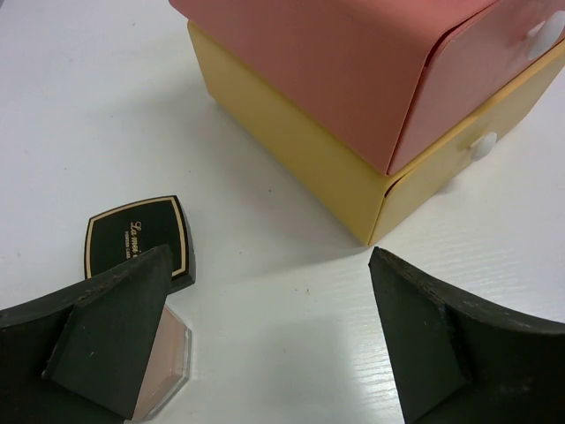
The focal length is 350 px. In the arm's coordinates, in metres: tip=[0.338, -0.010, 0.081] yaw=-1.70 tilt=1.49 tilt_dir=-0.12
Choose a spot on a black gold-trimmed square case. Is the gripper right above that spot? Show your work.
Black gold-trimmed square case: pixel (141, 237)
Going straight down, the gripper lands at: (283, 313)
Gap right in the image ≈ -0.091 m
Gap up in the image ≈ 0.045 m
Image right, in the arm's axes = (cos(yaw), sin(yaw)) = (cos(-1.70), sin(-1.70)) = (-0.129, -0.992)
Image up, in the arm's axes = (-sin(yaw), cos(yaw)) = (0.992, -0.129)
Move = gap right · image right + gap up · image up = -0.091 · (-0.129, -0.992) + 0.045 · (0.992, -0.129) = (0.056, 0.084) m
Target = tip + move = (0.338, -0.010) + (0.056, 0.084) = (0.394, 0.074) m
Distance to move = √(0.056² + 0.084²) = 0.101 m
Lined up (within 0.02 m)? 0.101 ≥ 0.02, so no
